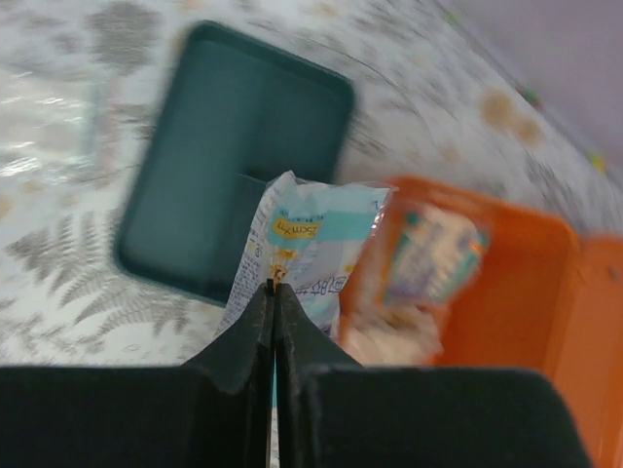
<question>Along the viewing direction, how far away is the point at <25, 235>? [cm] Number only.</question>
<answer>32.3</answer>
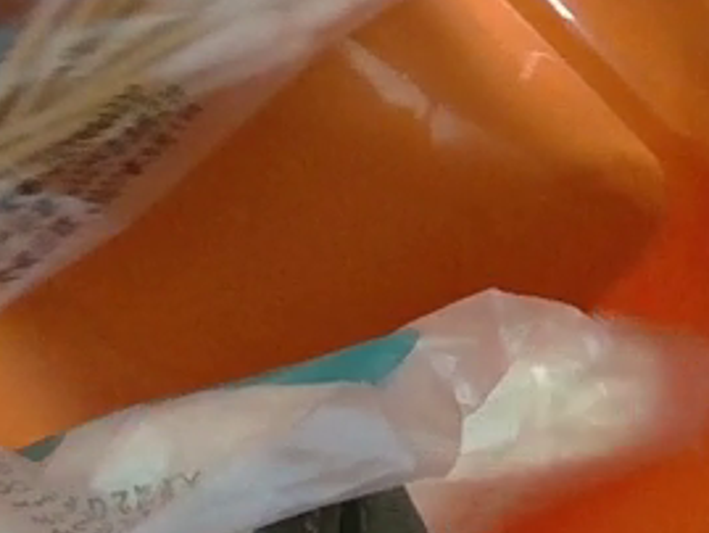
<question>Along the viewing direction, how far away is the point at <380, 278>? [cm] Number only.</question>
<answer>21.1</answer>
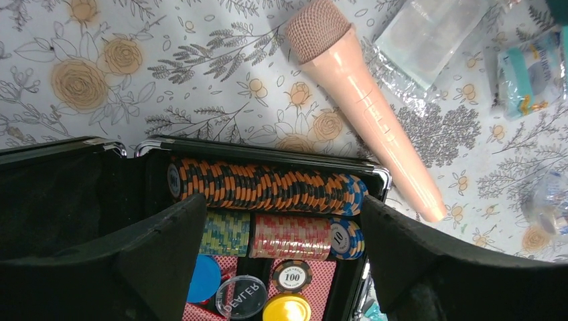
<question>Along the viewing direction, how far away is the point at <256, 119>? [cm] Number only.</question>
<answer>25.2</answer>
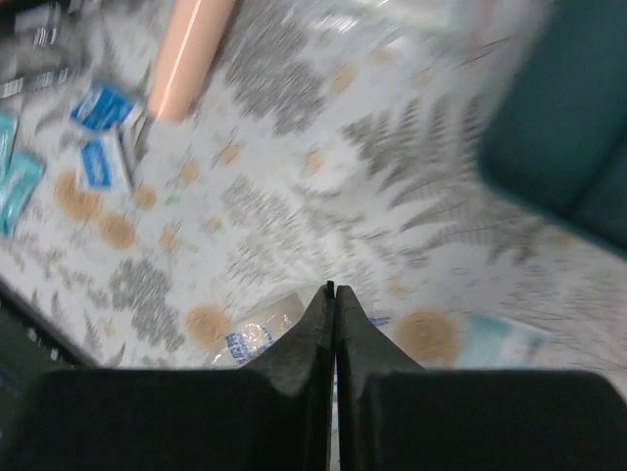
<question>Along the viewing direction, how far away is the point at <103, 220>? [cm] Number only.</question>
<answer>34.5</answer>
